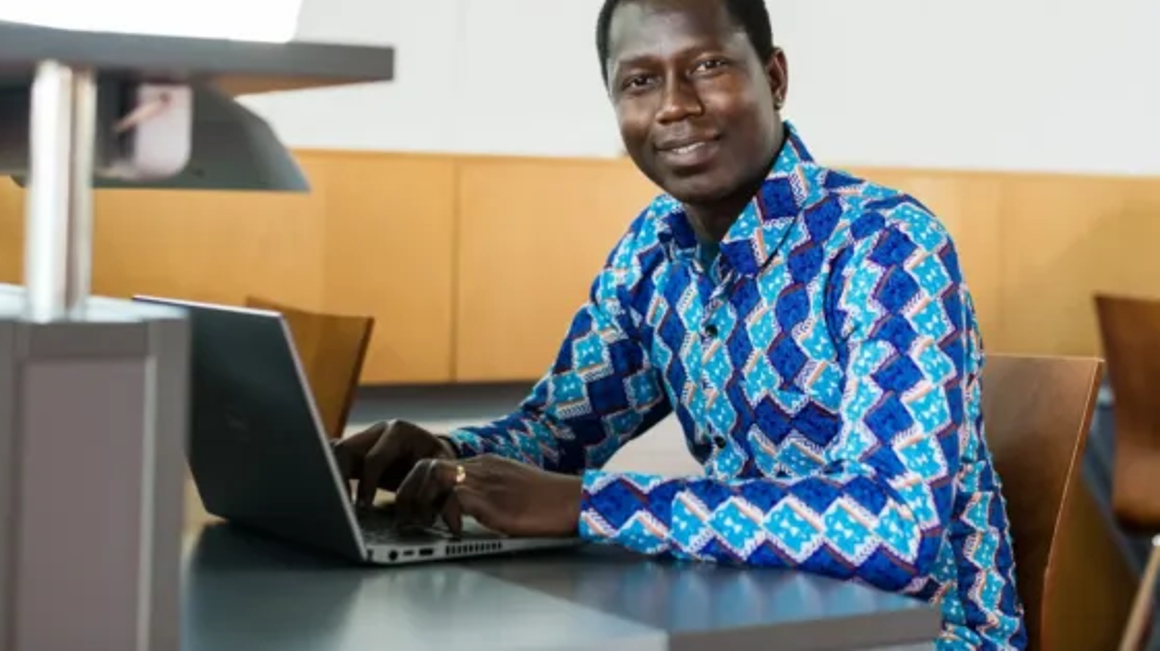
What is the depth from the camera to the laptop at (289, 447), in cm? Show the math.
Edge pixels: (136, 299), (571, 544)
Actual size across the view: about 36.2 cm
Apparent size = sqrt((571 - 136)^2 + (544 - 299)^2) = 499 px
Focal length: about 1680 px
Distance from the camera = focal length * actual size / apparent size = 1680 * 36.2 / 499 = 121.9 cm
